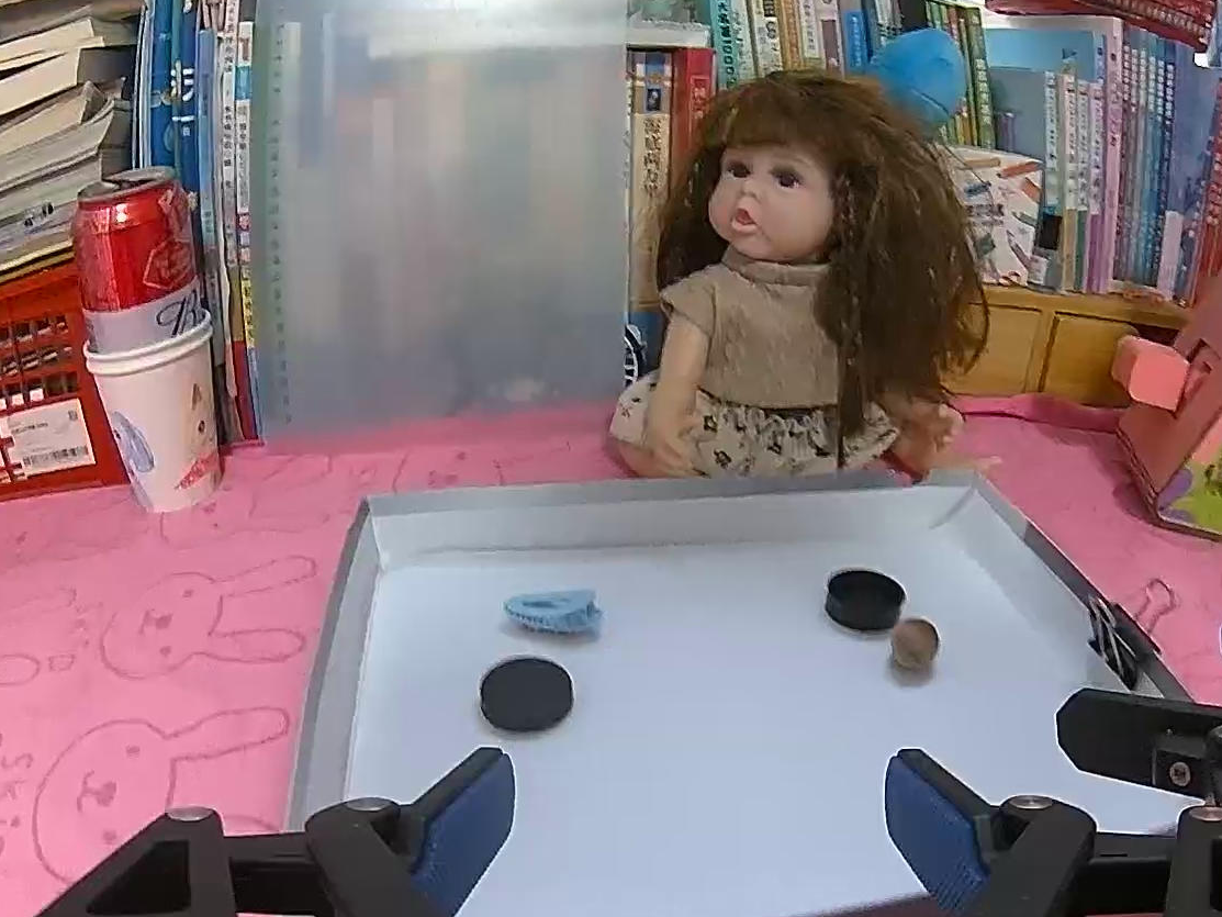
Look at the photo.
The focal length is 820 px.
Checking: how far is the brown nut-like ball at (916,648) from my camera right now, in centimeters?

31.3cm

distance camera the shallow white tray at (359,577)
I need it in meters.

0.315m

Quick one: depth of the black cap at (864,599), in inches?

13.5in

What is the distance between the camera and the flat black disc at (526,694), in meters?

0.283m

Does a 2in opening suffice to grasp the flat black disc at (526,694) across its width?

yes

